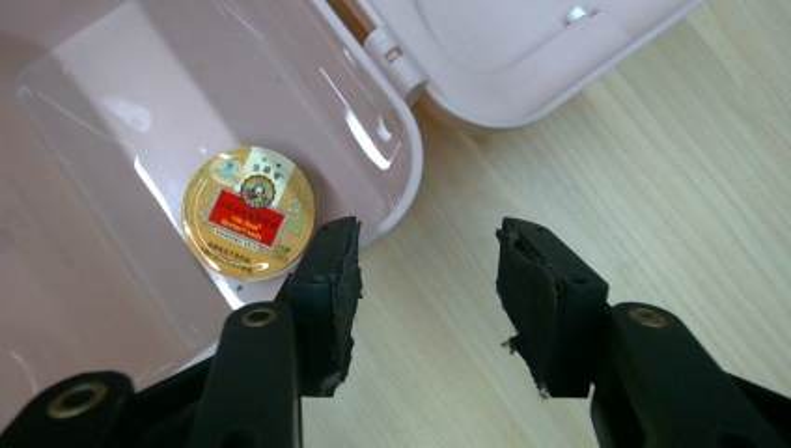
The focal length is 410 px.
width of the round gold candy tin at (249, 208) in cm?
6.8 cm

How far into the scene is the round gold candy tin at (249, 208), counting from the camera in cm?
20.9 cm

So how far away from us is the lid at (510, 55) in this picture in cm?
14.8 cm

